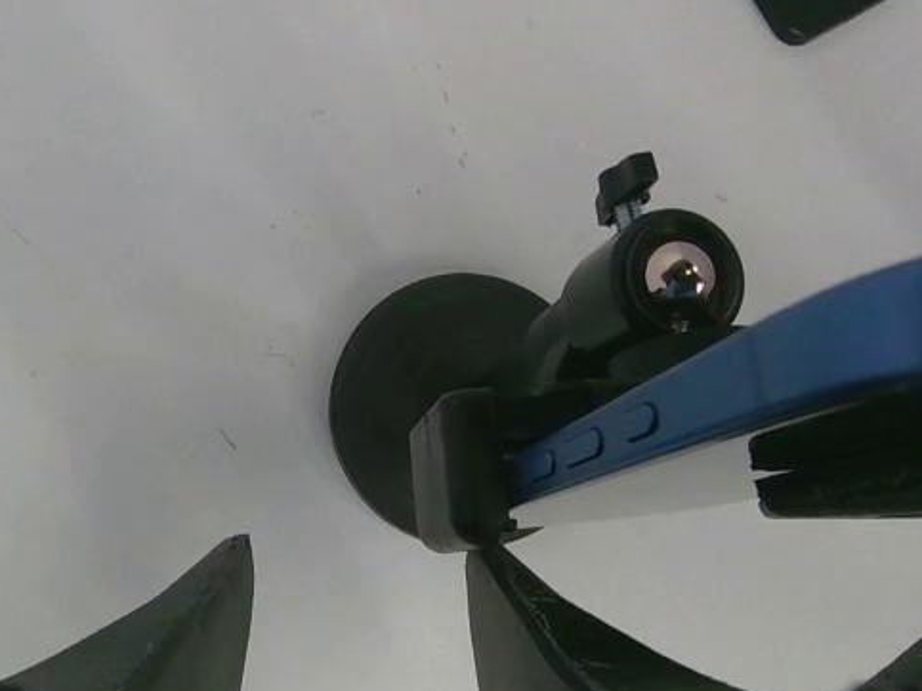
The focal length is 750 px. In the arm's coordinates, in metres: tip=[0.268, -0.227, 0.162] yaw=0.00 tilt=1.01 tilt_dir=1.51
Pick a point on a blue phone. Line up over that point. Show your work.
Blue phone: at (659, 451)
Where the gripper would land: (323, 542)
Error right in the image ≈ 0.033 m
Error up in the image ≈ 0.010 m
Image right, in the arm's axes = (cos(yaw), sin(yaw)) = (cos(0.00), sin(0.00)) = (1.000, 0.000)
Image up, in the arm's axes = (-sin(yaw), cos(yaw)) = (0.000, 1.000)
Move = error right × image right + error up × image up = 0.033 × (1.000, 0.000) + 0.010 × (0.000, 1.000) = (0.033, 0.010) m
New position = tip + move = (0.268, -0.227) + (0.033, 0.010) = (0.301, -0.217) m
Length of the move = √(0.033² + 0.010²) = 0.034 m
Already lined up (within 0.02 m)? 0.034 ≥ 0.02, so no
